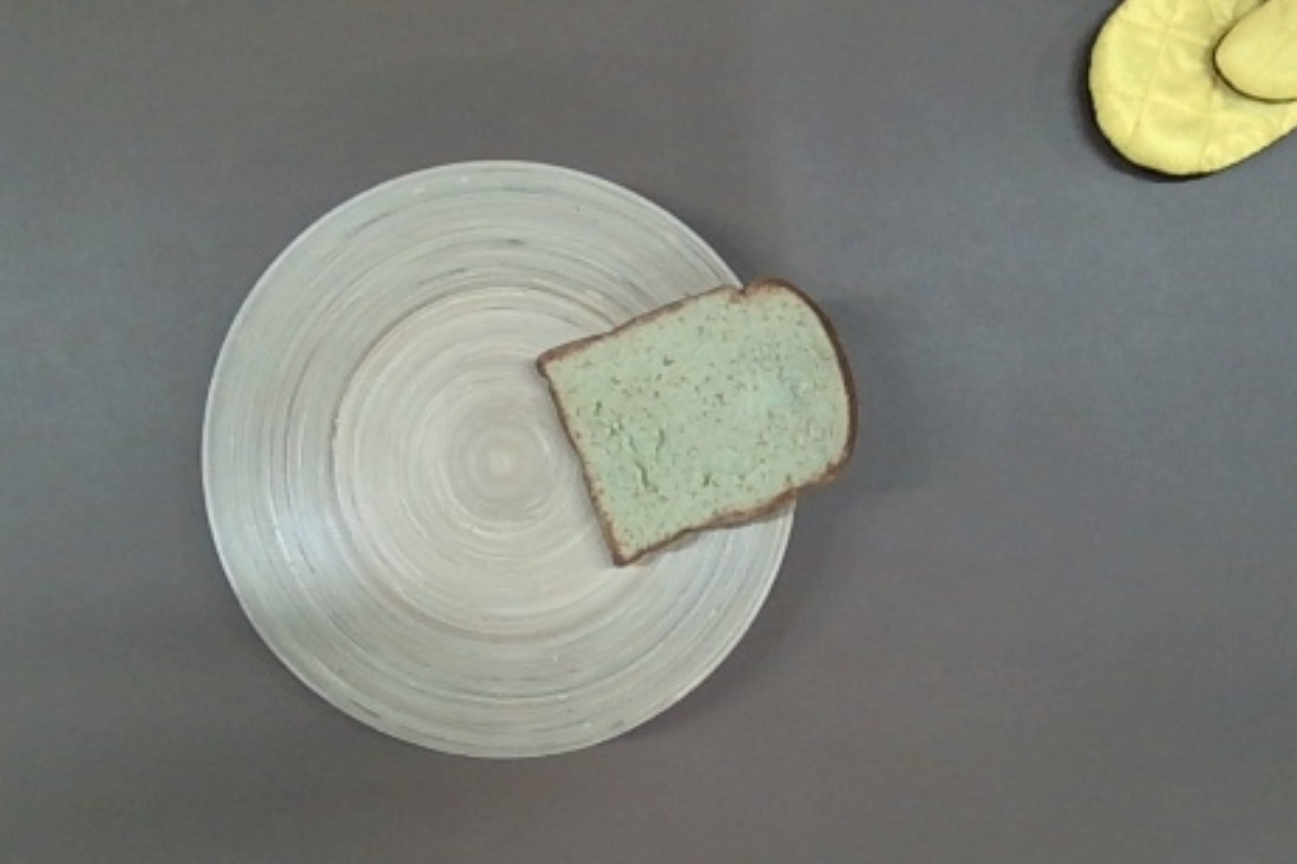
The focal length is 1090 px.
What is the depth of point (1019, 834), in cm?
58.9
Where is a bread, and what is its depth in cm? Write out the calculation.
Position in the image: (710, 409)
Endpoints: (581, 462), (846, 360)
Apparent size = √((846 - 581)² + (462 - 360)²) = 284 px
True size ≈ 14.1 cm
Distance from the camera = focal length × true size / apparent size = 1090 × 14.1 / 284 = 54.1 cm
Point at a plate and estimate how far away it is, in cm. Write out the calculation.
Position in the image: (409, 544)
Endpoints: (419, 172), (556, 752)
Apparent size = √((556 - 419)² + (752 - 172)²) = 596 px
True size ≈ 30.2 cm
Distance from the camera = focal length × true size / apparent size = 1090 × 30.2 / 596 = 55.2 cm
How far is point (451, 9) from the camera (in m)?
0.57
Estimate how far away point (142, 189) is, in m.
0.58
